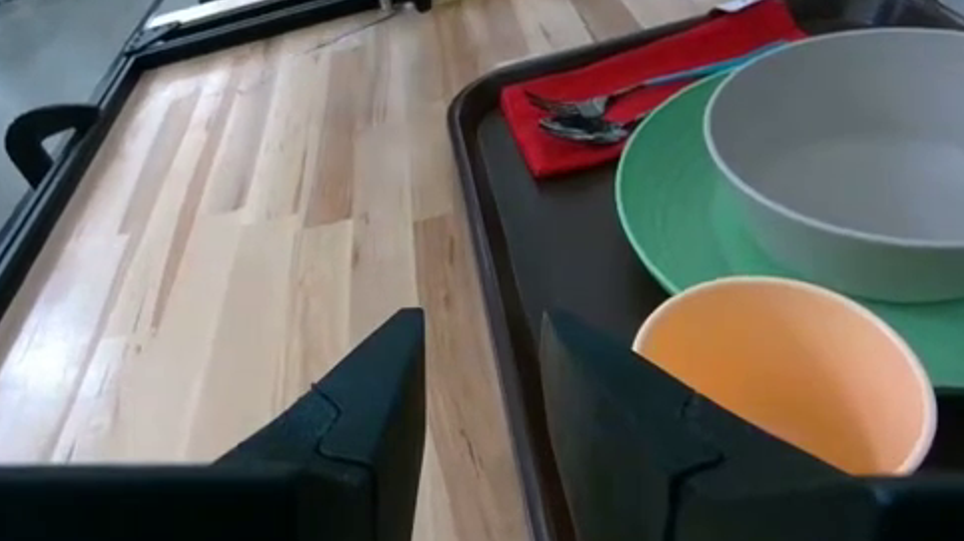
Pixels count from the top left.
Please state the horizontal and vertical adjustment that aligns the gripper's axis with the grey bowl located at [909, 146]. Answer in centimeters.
right: 25.8 centimeters, down: 2.4 centimeters
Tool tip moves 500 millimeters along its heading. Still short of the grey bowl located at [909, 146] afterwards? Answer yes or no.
no
